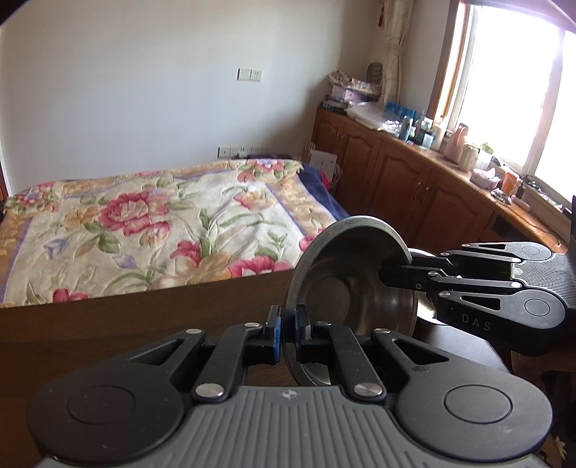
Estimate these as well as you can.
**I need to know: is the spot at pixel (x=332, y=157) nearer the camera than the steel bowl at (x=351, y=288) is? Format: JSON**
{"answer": false}

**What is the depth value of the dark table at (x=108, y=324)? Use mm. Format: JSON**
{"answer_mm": 222}

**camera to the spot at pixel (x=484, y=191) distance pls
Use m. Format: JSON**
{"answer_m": 0.962}

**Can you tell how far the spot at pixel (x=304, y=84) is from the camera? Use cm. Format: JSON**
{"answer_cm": 172.2}

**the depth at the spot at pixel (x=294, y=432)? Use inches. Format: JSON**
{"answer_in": 1.9}

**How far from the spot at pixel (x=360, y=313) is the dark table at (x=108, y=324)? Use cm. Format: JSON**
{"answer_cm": 24.4}

